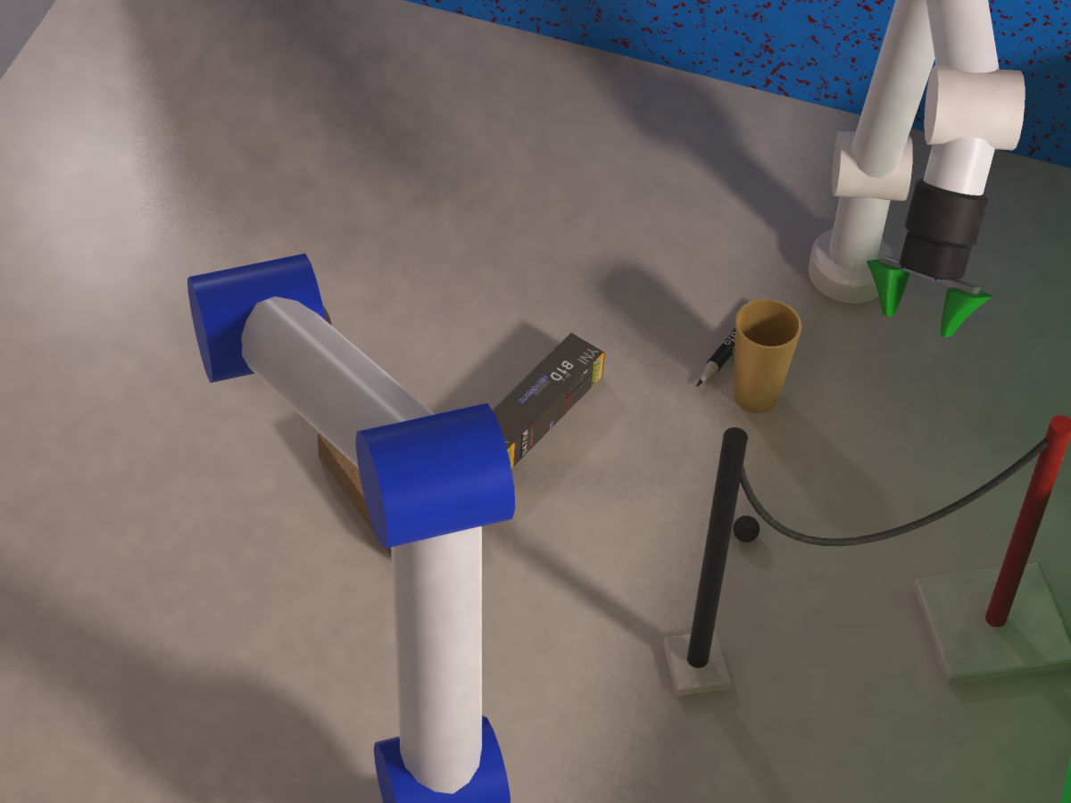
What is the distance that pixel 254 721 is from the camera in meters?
2.15

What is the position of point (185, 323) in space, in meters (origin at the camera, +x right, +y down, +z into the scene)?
(-0.368, -0.082, 2.458)

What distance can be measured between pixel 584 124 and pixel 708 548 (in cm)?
76.9

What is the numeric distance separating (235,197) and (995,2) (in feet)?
2.80

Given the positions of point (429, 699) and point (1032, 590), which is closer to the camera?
point (429, 699)

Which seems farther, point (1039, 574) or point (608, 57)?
point (608, 57)

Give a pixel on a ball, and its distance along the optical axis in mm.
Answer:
[746,528], 2288 mm

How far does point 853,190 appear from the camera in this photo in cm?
239.3

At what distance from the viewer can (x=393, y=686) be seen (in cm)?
218.5

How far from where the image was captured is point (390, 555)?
2277 mm

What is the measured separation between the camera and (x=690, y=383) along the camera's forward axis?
7.985ft

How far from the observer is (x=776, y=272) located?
2.54m

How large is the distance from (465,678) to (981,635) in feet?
2.05

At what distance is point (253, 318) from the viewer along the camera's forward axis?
6.003ft

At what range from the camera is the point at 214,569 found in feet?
7.42

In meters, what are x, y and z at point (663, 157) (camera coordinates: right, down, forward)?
(0.145, -0.276, 2.643)

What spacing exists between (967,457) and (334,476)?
2.113 ft
